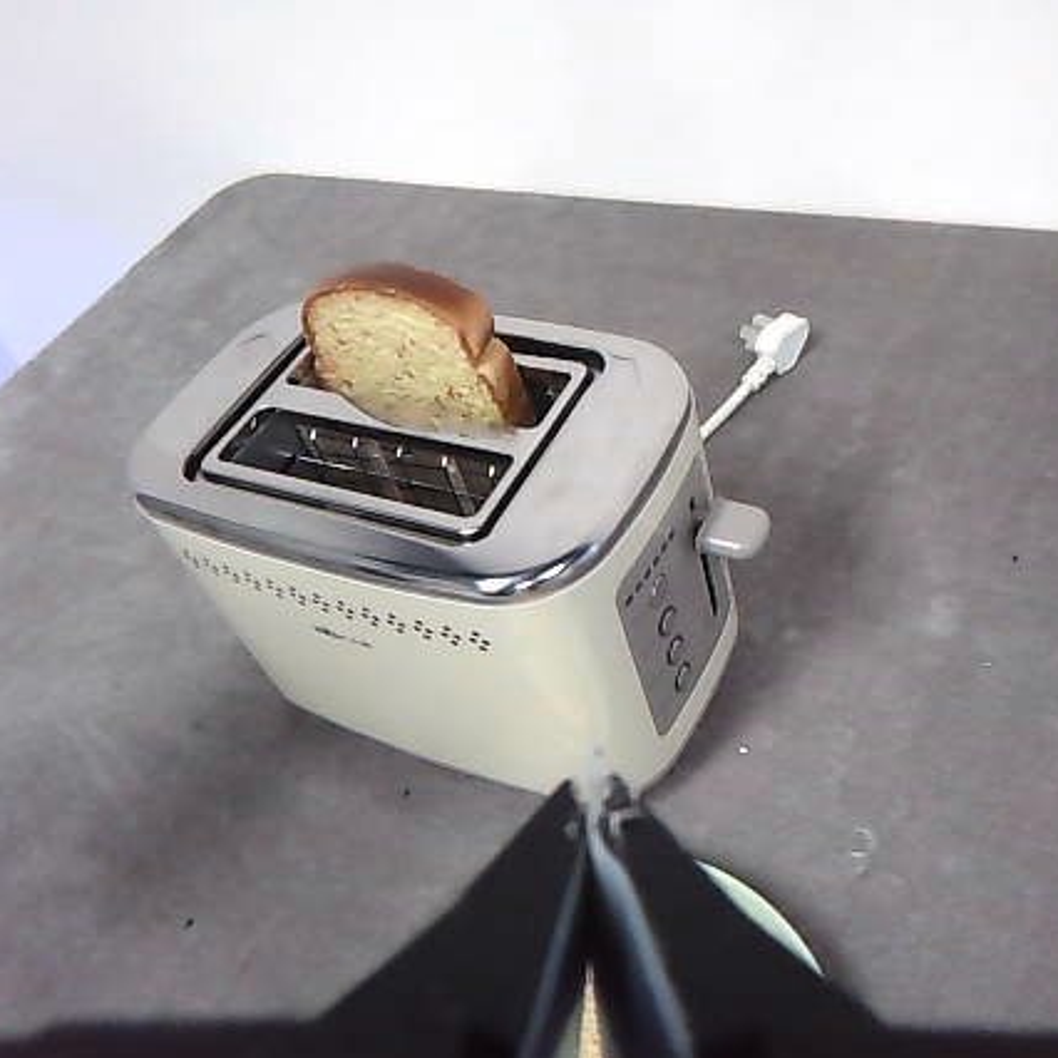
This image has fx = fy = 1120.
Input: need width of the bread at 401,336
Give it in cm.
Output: The bread at 401,336: about 6.7 cm.
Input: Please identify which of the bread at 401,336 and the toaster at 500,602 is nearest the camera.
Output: That would be the toaster.
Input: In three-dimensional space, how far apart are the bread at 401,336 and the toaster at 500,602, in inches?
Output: Somewhere around 5.7 in.
